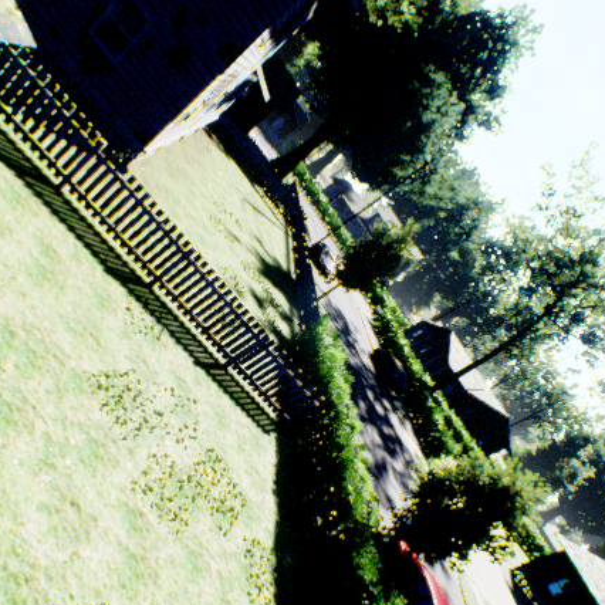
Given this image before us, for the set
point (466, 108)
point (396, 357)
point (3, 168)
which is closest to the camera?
point (3, 168)

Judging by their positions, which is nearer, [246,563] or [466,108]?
[246,563]

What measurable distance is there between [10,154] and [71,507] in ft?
26.4

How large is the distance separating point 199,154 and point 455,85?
1468 inches

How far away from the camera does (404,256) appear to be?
1147 inches

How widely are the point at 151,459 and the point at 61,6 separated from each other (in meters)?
12.6

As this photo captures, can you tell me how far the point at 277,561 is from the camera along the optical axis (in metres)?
9.39

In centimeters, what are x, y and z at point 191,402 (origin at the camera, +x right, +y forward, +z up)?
(-263, 1019, -236)

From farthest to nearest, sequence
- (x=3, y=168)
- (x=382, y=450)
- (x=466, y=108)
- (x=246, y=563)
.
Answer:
(x=466, y=108) → (x=382, y=450) → (x=3, y=168) → (x=246, y=563)

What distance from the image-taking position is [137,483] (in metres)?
7.14

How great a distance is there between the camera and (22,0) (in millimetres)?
12727

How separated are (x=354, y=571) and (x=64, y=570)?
644cm

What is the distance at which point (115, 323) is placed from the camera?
9.47 meters

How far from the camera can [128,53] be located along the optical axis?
13402mm

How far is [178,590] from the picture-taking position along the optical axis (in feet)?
21.5

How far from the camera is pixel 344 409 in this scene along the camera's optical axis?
14.6 m

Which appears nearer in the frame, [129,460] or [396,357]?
[129,460]

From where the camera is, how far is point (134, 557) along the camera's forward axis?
20.3 ft

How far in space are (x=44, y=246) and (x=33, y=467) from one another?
4.97m

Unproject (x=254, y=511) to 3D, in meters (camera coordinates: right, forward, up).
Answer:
(-1.09, 9.78, -4.79)

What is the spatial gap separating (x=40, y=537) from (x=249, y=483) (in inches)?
225

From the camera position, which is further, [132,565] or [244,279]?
[244,279]

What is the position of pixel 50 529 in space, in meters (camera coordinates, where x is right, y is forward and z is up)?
(-3.34, 5.33, -2.99)
